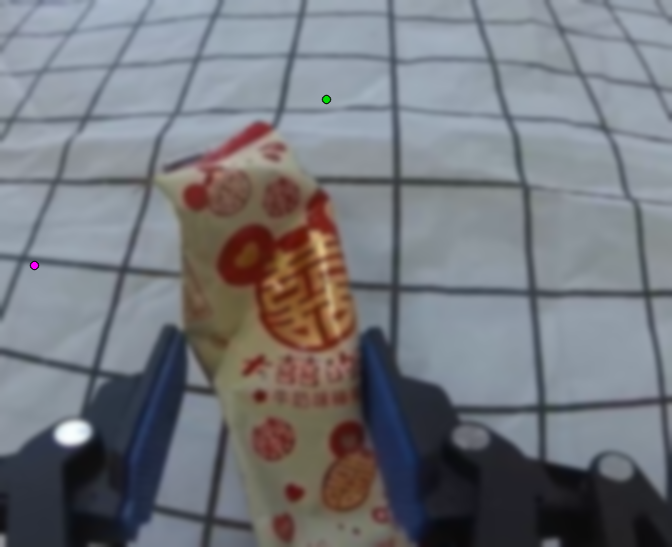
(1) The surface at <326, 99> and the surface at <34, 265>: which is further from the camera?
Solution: surface at <326, 99>
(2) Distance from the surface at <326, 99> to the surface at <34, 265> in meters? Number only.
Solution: 0.136
